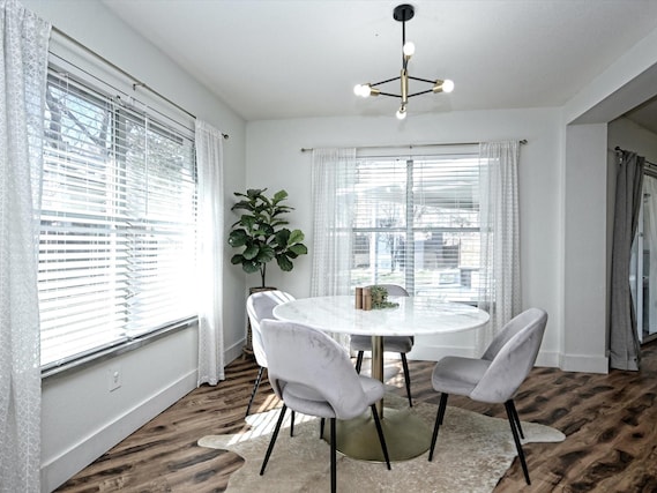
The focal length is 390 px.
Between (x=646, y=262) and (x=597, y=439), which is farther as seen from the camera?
(x=646, y=262)

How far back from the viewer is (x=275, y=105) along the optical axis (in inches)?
155

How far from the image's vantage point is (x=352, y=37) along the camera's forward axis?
2589mm

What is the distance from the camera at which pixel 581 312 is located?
3704 millimetres

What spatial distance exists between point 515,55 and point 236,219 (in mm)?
2941

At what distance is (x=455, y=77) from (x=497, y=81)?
0.37m

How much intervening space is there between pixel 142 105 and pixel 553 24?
270cm

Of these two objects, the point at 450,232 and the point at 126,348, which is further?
the point at 450,232

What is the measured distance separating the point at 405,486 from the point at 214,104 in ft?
11.1

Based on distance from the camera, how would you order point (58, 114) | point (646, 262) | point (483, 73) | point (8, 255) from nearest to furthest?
1. point (8, 255)
2. point (58, 114)
3. point (483, 73)
4. point (646, 262)

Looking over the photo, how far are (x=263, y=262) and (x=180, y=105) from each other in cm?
152

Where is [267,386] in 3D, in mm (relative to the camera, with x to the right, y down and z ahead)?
(-514, 1181, 3334)

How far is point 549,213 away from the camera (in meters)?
3.87

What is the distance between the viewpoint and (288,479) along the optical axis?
203 cm

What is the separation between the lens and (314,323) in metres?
2.03

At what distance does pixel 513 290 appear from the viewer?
12.6 ft

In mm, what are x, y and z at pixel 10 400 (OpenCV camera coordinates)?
(-1337, 648, 1707)

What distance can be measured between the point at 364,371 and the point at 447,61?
2.78 meters

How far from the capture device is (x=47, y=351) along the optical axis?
202 centimetres

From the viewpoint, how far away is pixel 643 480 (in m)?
1.97

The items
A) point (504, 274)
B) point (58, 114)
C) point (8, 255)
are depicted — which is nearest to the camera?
point (8, 255)

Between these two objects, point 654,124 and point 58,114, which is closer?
point 58,114

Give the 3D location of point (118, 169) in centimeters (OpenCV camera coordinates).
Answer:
(-130, -48, 249)
